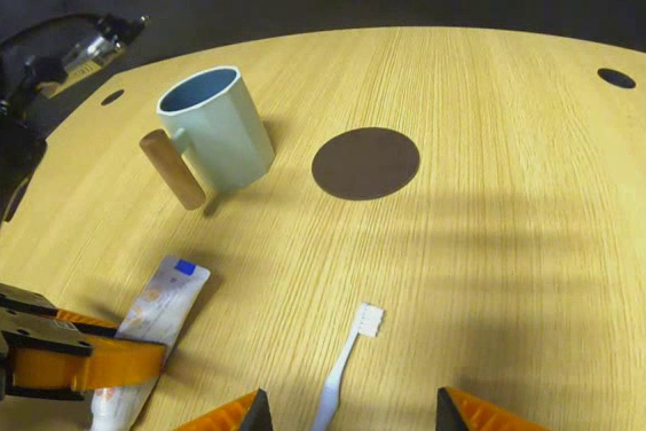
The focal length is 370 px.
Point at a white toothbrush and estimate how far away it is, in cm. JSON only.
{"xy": [370, 313], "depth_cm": 22.5}
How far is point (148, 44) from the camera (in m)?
0.595
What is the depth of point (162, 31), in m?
0.557
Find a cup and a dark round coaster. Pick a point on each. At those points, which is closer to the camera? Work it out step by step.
Cup: at (218, 139), depth ≈ 28.1 cm
Dark round coaster: at (365, 162), depth ≈ 31.4 cm
Compare the depths: 28.1 < 31.4
Closer: cup
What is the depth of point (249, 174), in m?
0.321
